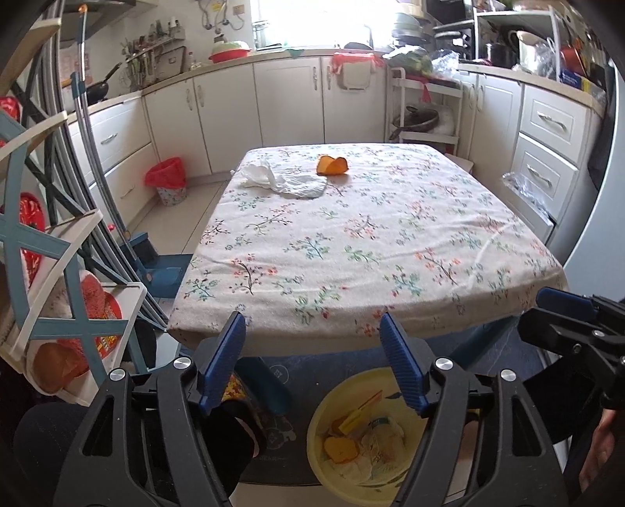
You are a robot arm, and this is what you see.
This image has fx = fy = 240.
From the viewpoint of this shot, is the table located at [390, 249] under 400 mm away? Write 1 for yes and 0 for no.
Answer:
1
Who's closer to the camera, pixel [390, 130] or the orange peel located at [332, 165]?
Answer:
orange peel located at [332, 165]
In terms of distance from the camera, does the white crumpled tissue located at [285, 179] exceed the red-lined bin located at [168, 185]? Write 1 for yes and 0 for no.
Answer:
0
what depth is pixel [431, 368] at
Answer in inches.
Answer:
2.8
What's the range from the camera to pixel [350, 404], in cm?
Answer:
34.8
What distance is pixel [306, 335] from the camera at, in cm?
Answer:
19.2
